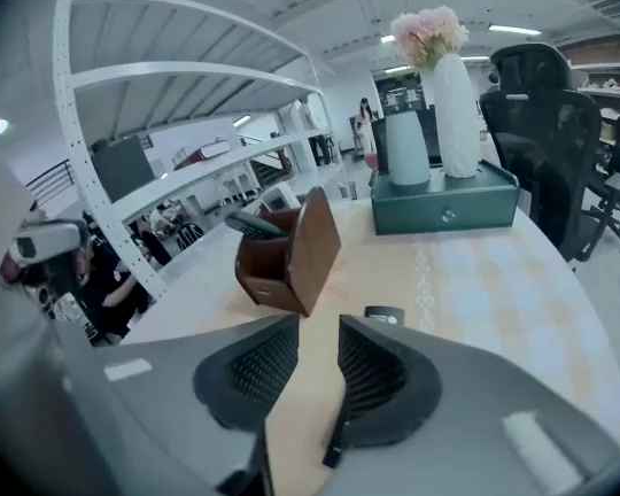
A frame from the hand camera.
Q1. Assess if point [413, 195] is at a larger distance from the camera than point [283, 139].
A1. no

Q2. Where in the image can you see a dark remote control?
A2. [250, 222]

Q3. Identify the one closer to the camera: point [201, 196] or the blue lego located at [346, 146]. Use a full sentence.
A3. I don't see any blue lego in this image.

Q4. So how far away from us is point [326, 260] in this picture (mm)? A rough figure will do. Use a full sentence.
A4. The picture puts point [326, 260] at a depth of 265 millimeters.

